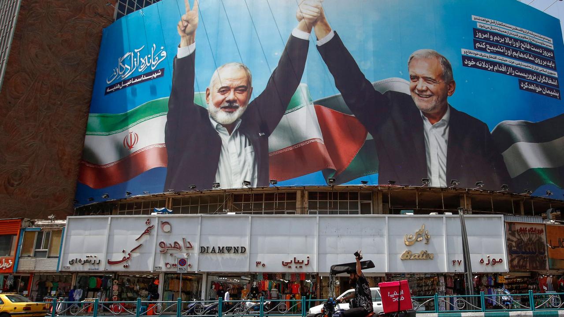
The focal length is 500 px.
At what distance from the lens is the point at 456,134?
107 feet

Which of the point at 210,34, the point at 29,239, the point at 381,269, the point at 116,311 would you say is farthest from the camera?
the point at 210,34

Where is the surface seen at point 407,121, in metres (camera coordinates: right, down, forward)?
(8.26, -2.42, 32.75)

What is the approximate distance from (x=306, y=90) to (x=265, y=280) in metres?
13.5

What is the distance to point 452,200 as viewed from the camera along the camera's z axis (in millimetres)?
33625

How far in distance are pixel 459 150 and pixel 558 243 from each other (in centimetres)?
833

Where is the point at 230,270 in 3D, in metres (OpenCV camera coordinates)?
(-2.61, 5.69, 25.23)

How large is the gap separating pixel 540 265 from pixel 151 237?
801 inches

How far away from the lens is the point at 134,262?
85.6 ft

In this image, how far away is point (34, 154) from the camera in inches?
1483

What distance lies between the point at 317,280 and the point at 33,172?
80.0 feet

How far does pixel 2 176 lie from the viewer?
35781 millimetres

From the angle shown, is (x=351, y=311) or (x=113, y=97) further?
(x=113, y=97)

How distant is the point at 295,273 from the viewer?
2520cm

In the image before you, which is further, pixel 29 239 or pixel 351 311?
pixel 29 239

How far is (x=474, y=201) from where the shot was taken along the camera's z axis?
3450 centimetres

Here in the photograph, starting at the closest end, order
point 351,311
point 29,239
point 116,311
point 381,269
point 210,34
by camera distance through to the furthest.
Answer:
point 351,311, point 116,311, point 381,269, point 29,239, point 210,34

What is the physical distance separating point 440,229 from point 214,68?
19.7 metres

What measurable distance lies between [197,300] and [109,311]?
28.8ft

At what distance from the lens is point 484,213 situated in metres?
35.8

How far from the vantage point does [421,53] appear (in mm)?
34031

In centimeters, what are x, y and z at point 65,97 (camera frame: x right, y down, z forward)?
(-1764, -498, 4056)

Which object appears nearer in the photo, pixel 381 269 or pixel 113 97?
pixel 381 269
